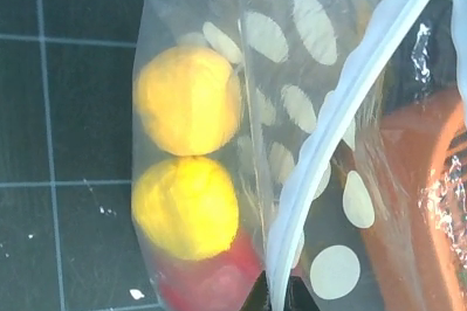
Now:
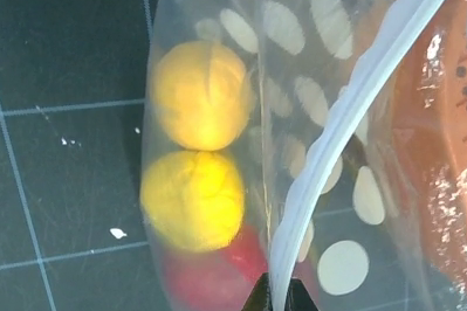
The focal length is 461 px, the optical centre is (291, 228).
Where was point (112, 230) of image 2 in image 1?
[132, 291]
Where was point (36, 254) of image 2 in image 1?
[61, 309]
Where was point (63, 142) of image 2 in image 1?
[101, 210]
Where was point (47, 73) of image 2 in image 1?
[99, 154]
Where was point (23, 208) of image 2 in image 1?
[57, 266]
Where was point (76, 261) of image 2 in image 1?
out of view
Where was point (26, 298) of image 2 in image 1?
out of view
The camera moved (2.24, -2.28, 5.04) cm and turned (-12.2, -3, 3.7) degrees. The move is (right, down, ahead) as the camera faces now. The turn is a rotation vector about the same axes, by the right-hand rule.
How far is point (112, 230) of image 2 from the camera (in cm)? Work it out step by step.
In image 1: (132, 291)
Lens distortion: small
Without the rotation = (132, 291) rotated by (12.2, 3, -3.7) degrees = (161, 201)
Parallax in x = 161 - 112 = 49 px
Pixels from centre = 161 - 291 = -130 px
Depth = (focal length * move right - pixels from centre * move ahead) / parallax = (461 * 2.24 - (-130) * 5.04) / 49 = (1032.64 - (-655.2)) / 49 = 1687.84 / 49 = 34.4 cm
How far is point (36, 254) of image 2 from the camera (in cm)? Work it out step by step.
In image 1: (61, 309)
Lens distortion: small
Without the rotation = (61, 309) rotated by (12.2, 3, -3.7) degrees = (96, 223)
Parallax in x = 96 - 36 = 60 px
Pixels from centre = 96 - 291 = -195 px
Depth = (focal length * move right - pixels from centre * move ahead) / parallax = (461 * 2.24 - (-195) * 5.04) / 60 = (1032.64 - (-982.8)) / 60 = 2015.44 / 60 = 33.6 cm
